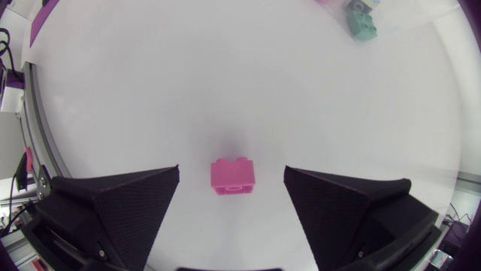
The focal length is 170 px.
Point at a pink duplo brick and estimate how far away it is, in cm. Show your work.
Pixel: (233, 180)
Endpoints: (211, 177), (253, 174)
Size in pixels = √((253 - 211)² + (177 - 174)²) = 42 px
Real size ≈ 2.9 cm
Depth = focal length · real size / size in pixels = 170 · 2.9 / 42 = 11.7 cm
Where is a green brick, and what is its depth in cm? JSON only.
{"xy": [363, 29], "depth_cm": 13.0}
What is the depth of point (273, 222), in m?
0.150
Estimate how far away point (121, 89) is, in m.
0.152
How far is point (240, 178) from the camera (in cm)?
11.5
